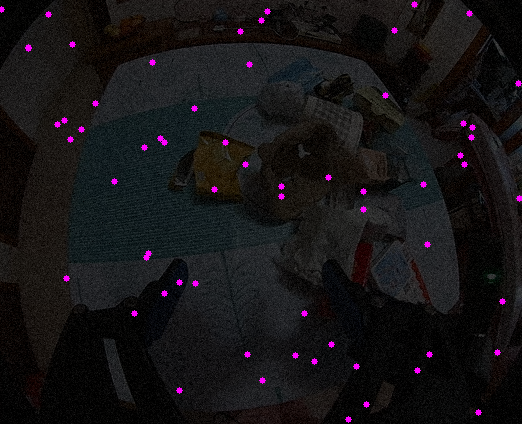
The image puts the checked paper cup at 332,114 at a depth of 0.240 m.
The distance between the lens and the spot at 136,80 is 0.290 m.
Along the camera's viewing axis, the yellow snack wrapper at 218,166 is 0.223 m out.
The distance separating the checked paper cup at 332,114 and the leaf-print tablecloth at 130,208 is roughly 0.294 m.
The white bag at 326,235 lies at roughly 0.165 m from the camera.
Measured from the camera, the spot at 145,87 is 0.284 m away.
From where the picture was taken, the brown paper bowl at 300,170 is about 0.242 m away.
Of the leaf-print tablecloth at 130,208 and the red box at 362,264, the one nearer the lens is the red box.
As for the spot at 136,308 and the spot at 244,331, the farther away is the spot at 244,331.
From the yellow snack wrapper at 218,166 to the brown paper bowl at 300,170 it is 0.099 m.
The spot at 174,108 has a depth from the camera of 0.271 m.
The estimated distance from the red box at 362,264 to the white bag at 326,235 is 0.065 m.
